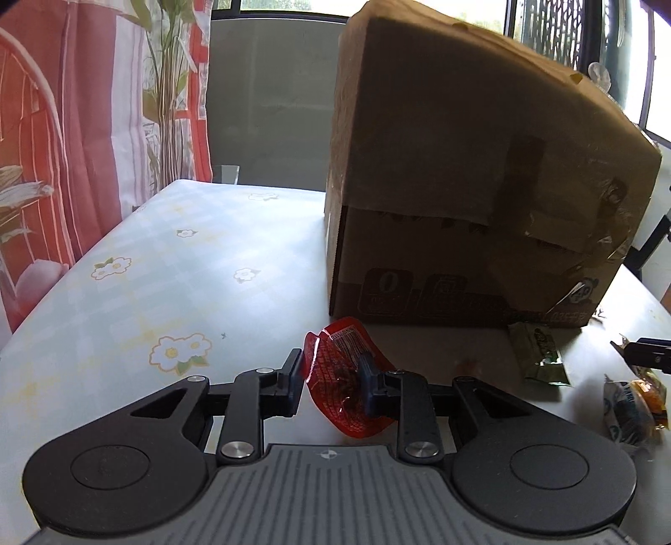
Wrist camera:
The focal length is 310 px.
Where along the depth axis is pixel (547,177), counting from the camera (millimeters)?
164 millimeters, roughly.
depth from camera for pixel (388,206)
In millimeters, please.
181 millimeters.
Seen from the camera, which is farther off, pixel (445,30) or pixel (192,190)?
Pixel (192,190) is deeper.
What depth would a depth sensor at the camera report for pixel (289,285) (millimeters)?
Its depth is about 270 millimeters.
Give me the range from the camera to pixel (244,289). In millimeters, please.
Depth: 257 millimeters.
